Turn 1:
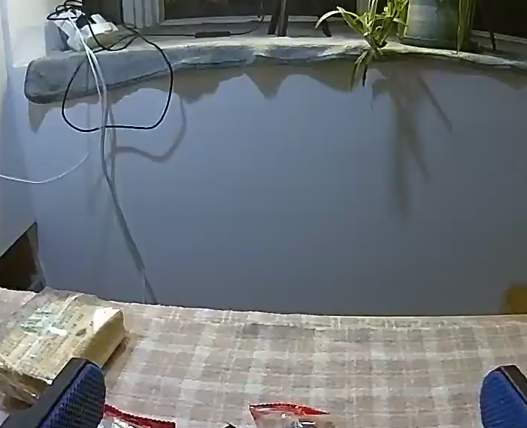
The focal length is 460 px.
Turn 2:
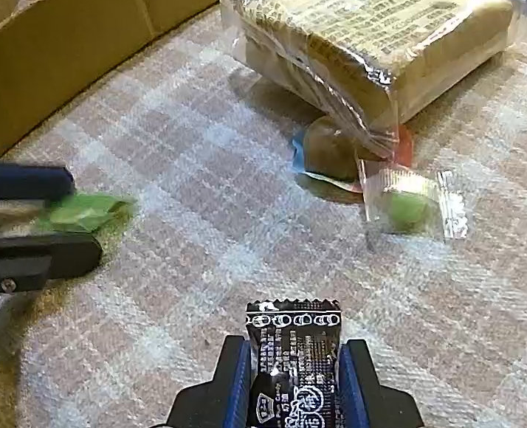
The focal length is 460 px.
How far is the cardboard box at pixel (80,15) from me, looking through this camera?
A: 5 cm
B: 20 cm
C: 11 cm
B
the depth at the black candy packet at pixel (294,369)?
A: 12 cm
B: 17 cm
A
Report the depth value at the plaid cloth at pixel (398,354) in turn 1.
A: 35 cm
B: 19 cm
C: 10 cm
A
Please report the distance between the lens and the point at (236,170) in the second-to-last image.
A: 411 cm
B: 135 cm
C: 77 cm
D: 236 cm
C
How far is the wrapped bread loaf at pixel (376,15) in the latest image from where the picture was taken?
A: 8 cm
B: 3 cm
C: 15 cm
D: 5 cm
C
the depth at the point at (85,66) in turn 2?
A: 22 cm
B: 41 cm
A
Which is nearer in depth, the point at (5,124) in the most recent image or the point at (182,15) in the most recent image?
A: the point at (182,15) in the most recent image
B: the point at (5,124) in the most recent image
B
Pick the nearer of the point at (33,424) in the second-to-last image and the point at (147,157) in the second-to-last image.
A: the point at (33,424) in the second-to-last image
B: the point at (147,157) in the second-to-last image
A
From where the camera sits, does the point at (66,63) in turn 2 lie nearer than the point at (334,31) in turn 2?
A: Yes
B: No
B
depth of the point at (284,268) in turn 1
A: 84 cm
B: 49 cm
A
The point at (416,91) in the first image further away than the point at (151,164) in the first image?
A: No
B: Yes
A
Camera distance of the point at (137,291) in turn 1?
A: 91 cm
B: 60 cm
A
